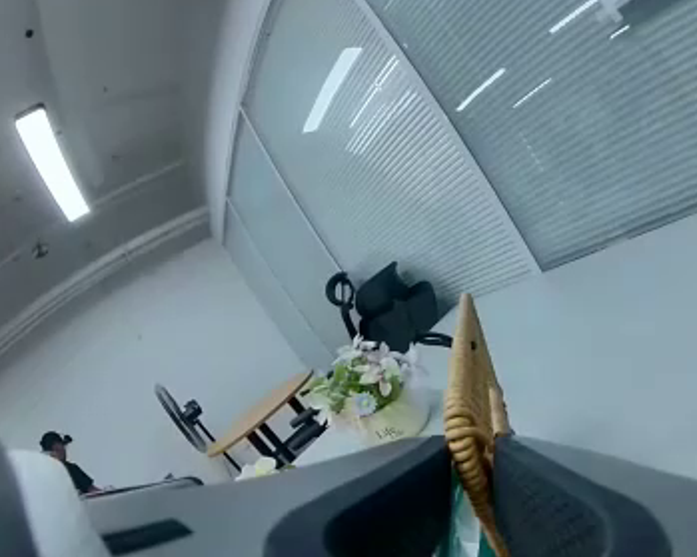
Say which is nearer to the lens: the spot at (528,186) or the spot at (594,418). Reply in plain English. The spot at (594,418) is closer to the camera.
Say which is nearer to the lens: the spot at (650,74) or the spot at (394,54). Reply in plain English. The spot at (650,74) is closer to the camera.
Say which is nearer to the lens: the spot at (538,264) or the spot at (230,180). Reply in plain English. The spot at (538,264) is closer to the camera.
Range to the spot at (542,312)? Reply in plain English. The camera is 55.5 centimeters from the spot at (542,312).
